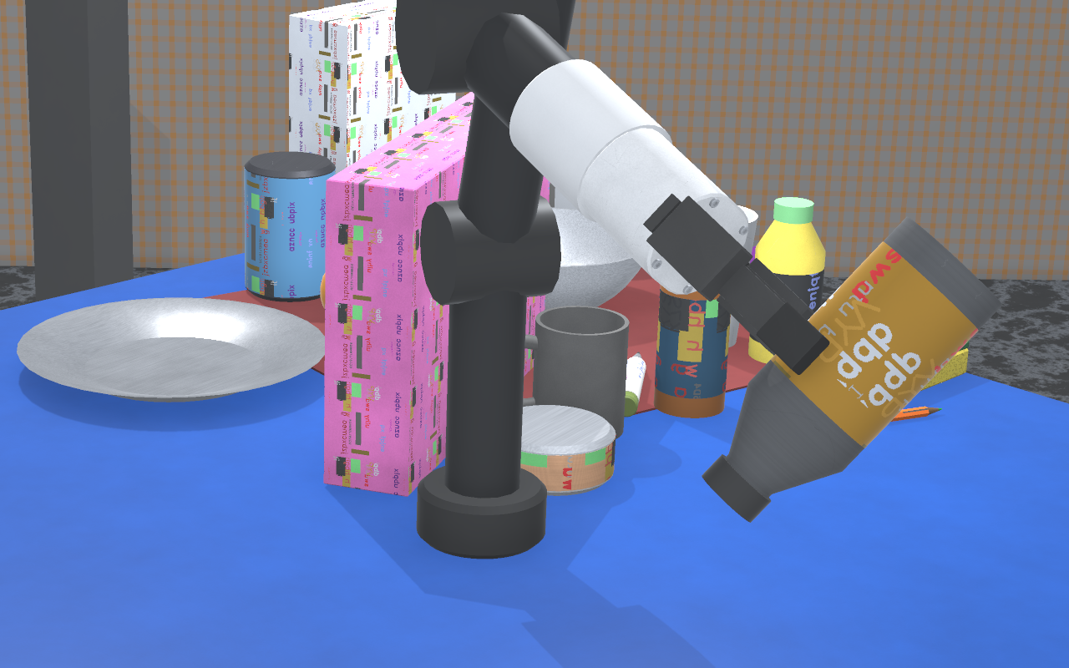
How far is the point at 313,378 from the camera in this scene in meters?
1.69

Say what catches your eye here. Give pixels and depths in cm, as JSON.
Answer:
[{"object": "plate", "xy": [171, 348], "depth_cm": 172.7}, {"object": "can", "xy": [567, 448], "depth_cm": 147.9}]

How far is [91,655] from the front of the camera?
125.1 cm

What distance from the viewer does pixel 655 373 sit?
1.65 m

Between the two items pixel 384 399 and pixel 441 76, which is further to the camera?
pixel 384 399

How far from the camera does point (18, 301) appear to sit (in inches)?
188.80

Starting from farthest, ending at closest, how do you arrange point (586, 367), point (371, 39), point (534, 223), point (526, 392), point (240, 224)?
point (240, 224)
point (371, 39)
point (526, 392)
point (586, 367)
point (534, 223)

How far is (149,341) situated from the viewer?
1.74 m

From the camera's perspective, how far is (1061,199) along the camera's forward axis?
516.2 centimetres

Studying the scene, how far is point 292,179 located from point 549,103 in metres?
0.76

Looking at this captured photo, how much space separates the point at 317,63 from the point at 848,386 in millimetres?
993

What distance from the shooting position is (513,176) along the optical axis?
131.0 centimetres

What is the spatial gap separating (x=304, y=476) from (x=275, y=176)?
0.38 m

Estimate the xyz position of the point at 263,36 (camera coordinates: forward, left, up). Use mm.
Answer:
(4910, 587, 645)

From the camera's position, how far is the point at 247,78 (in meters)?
4.94

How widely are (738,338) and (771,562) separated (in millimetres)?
427

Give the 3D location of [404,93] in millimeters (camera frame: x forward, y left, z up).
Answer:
(1928, 110, 205)

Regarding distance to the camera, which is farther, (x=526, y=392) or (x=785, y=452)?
(x=526, y=392)
